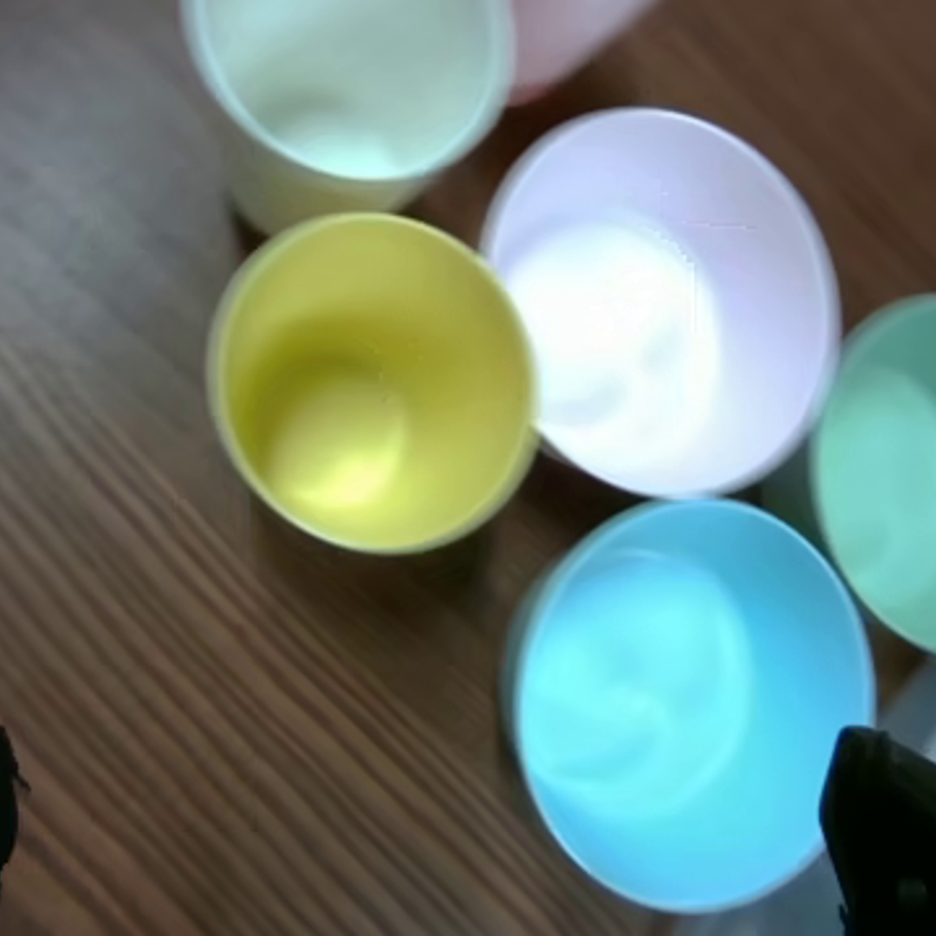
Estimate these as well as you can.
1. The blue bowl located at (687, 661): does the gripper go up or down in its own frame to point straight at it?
Move the gripper down.
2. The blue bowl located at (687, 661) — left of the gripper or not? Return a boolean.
False
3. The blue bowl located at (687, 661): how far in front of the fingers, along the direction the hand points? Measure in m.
0.163 m more.
